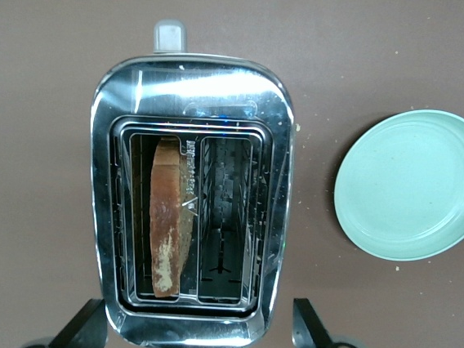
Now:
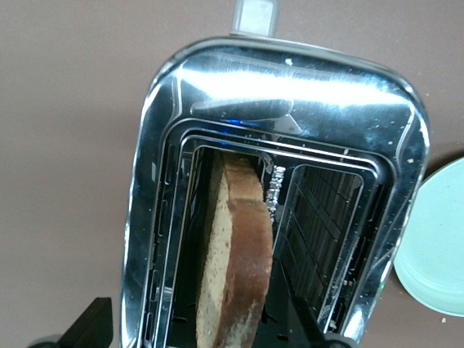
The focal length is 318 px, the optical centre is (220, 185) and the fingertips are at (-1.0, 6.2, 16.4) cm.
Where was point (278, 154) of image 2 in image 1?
[190, 132]
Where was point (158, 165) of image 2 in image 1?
[106, 151]
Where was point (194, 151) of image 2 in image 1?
[129, 138]
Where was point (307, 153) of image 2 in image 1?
[212, 129]
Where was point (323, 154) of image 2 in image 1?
[223, 128]
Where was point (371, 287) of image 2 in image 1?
[276, 221]
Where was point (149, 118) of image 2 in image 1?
[96, 119]
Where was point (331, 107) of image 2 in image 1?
[216, 94]
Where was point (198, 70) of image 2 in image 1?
[122, 81]
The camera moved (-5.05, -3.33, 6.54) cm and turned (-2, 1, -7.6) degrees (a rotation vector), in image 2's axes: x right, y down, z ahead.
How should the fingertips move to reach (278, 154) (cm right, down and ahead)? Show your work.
Match in image 1: (190, 132)
Lens distortion: small
Corrected for the turn = (190, 132) rotated by (2, -1, 7.6) degrees = (192, 117)
Shift in x = 192 - 278 = -86 px
Pixels from centre = 192 - 220 = -28 px
Depth = (focal length * move right - pixels from centre * move ahead) / shift = (318 * (-5.05) - (-28) * 6.54) / (-86) = (-1605.9 - (-183.12)) / (-86) = -1422.78 / (-86) = 16.5 cm
Right of the camera = (x - centre x) * depth / focal length = (278 - 220) * 16.5 / 318 = 3.0 cm
Down from the camera = (y - centre y) * depth / focal length = (154 - 185) * 16.5 / 318 = -1.6 cm
From the fingertips = (right, down, depth) - fingertips = (3.0, -1.6, 16.5) - (-1.0, 6.2, 16.4) = (4.0, -7.8, 0.1) cm
Is that point where the fingertips would close? no
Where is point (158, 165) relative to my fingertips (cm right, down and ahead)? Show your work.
Match in image 1: (106, 151)
Lens distortion: small
Corrected for the turn = (106, 151) rotated by (2, -1, 7.6) degrees = (105, 124)
Shift in x = 105 - 158 = -53 px
Pixels from centre = 105 - 220 = -115 px
Depth = (focal length * move right - pixels from centre * move ahead) / shift = (318 * (-5.05) - (-115) * 6.54) / (-53) = (-1605.9 - (-752.1)) / (-53) = -853.8 / (-53) = 16.1 cm
Right of the camera = (x - centre x) * depth / focal length = (158 - 220) * 16.1 / 318 = -3.1 cm
Down from the camera = (y - centre y) * depth / focal length = (165 - 185) * 16.1 / 318 = -1.0 cm
From the fingertips = (right, down, depth) - fingertips = (-3.1, -1.0, 16.1) - (-1.0, 6.2, 16.4) = (-2.1, -7.2, -0.3) cm
Is that point where the fingertips would close? no
